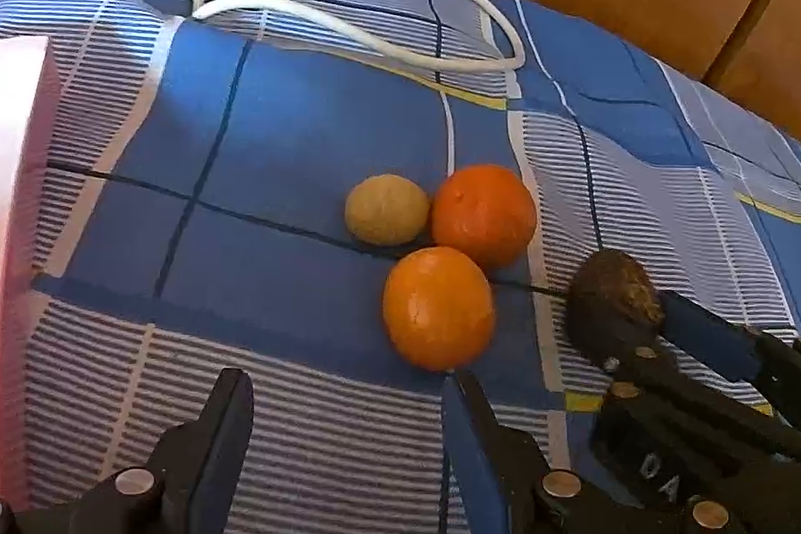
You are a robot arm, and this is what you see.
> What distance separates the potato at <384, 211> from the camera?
6.8 inches
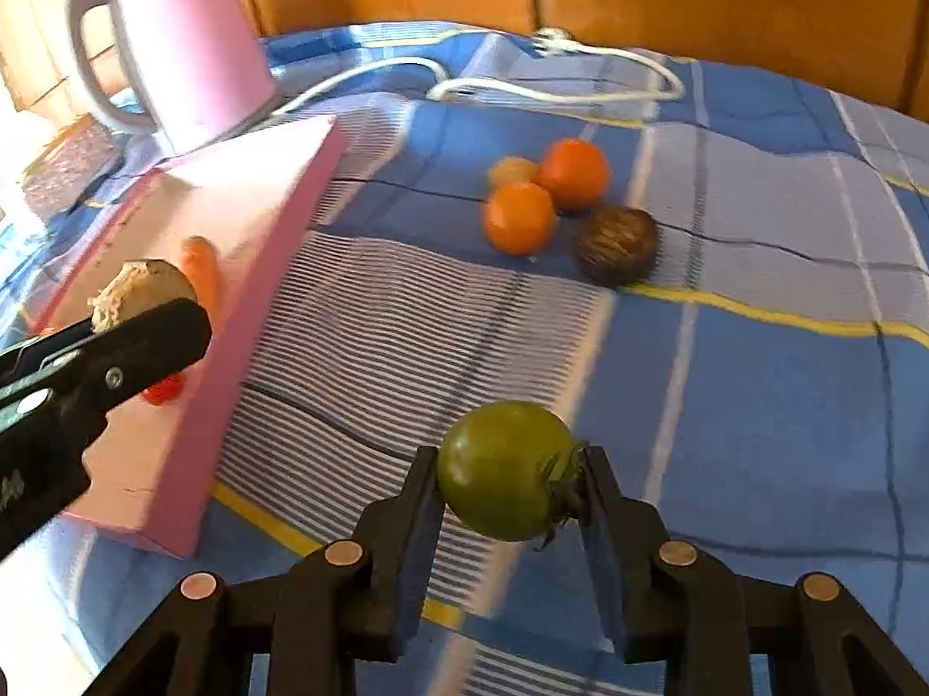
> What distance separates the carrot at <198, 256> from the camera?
8.5 inches
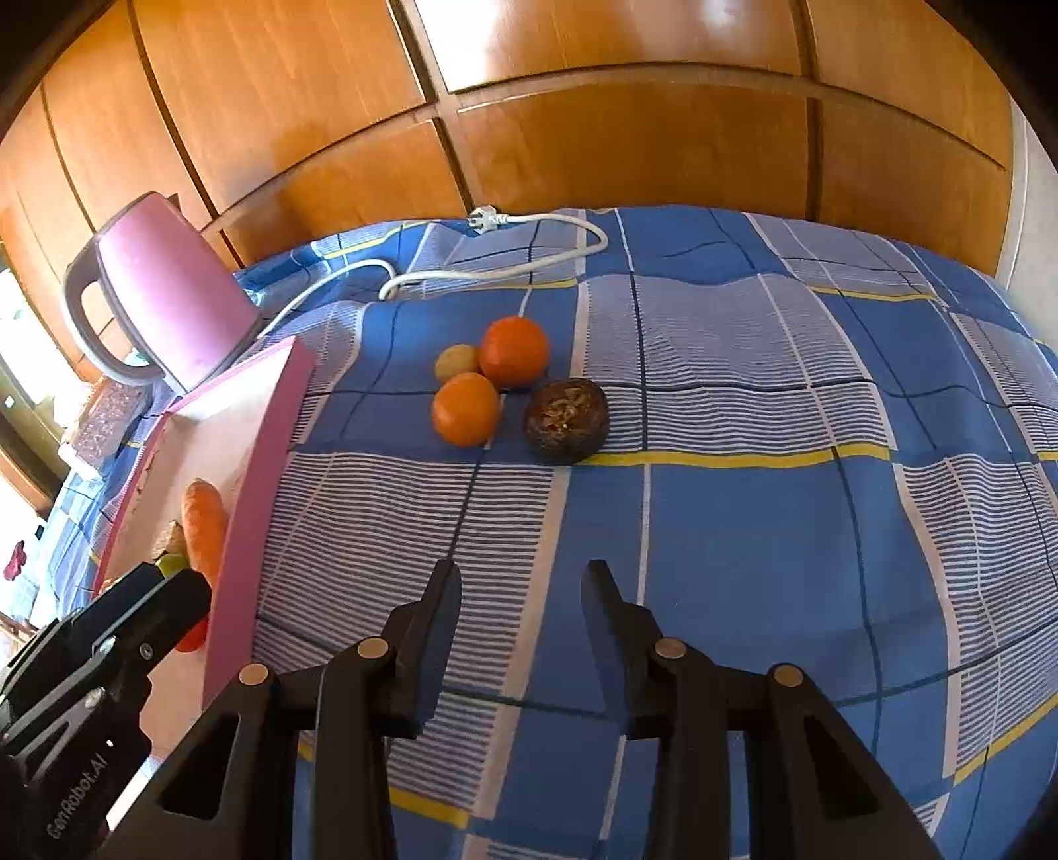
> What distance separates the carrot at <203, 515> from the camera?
6.9 inches
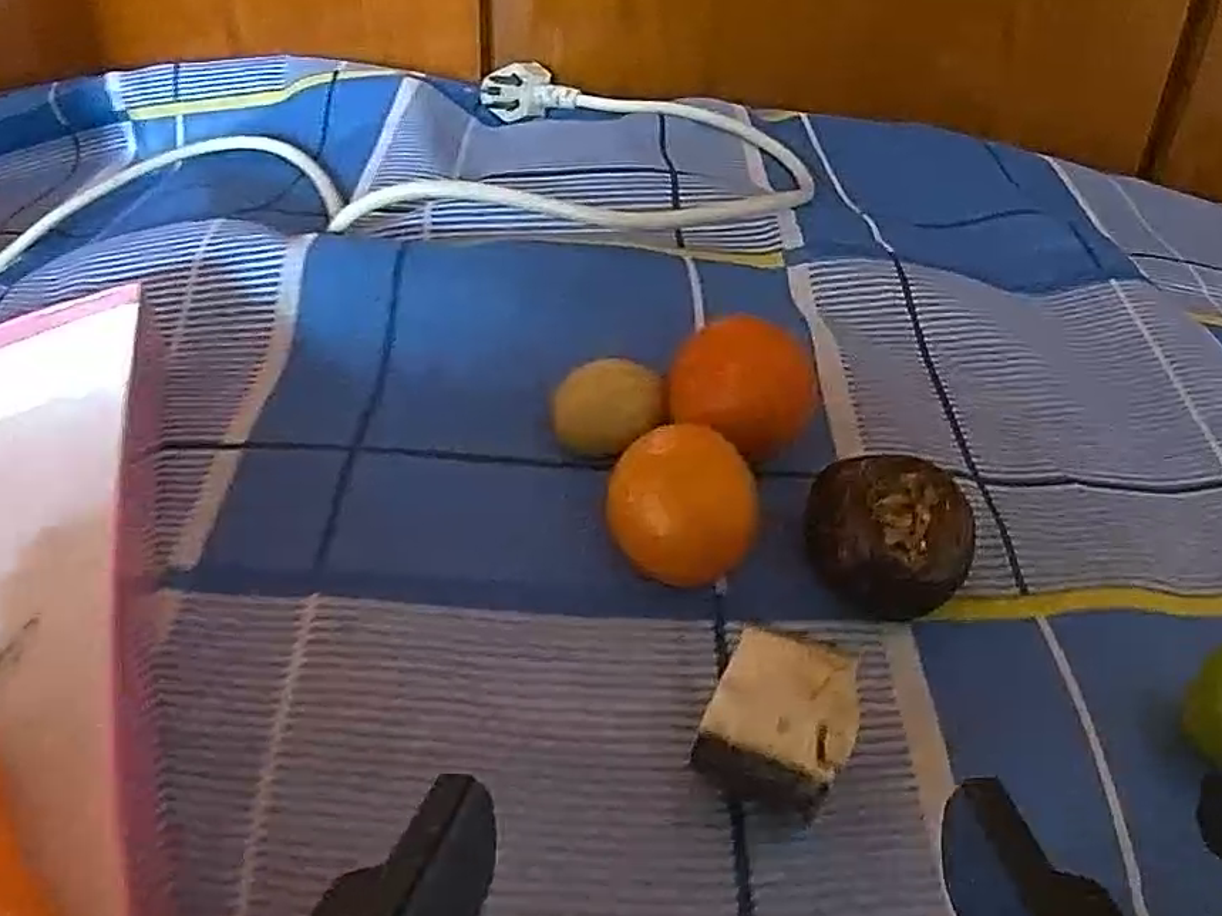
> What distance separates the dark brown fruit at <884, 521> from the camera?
7.5 inches
